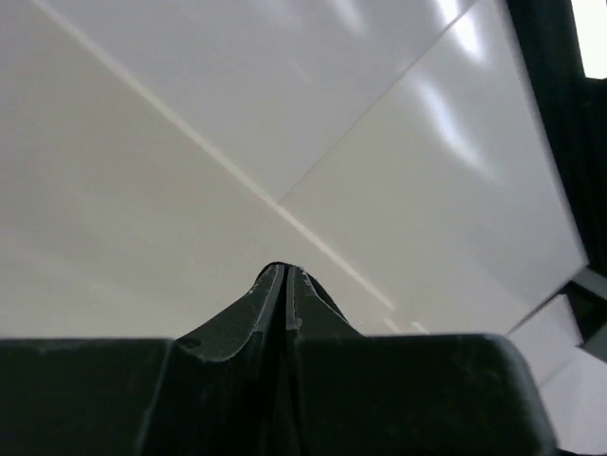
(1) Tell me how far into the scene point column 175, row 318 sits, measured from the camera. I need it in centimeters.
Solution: It's about 80.2 centimeters away.
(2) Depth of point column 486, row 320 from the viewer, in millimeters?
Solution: The camera is 1311 millimeters from point column 486, row 320.
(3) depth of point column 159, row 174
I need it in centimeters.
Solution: About 64.2 centimeters.
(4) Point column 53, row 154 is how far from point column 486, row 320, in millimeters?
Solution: About 1361 millimeters.
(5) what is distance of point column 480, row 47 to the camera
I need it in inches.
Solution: The camera is 32.0 inches from point column 480, row 47.
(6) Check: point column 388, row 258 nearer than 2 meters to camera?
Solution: yep
